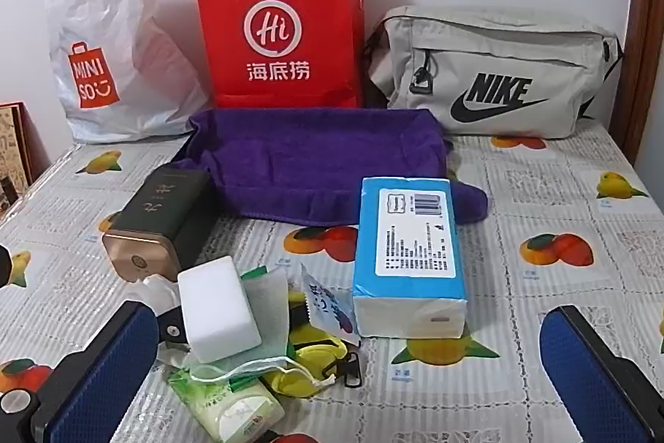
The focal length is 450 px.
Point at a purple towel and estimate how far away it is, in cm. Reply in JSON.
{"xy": [297, 166], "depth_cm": 58.2}
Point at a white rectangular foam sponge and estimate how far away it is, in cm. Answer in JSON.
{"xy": [216, 314], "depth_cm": 30.3}
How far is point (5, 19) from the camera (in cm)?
72.5
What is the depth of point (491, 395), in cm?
30.4
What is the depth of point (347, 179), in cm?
55.5
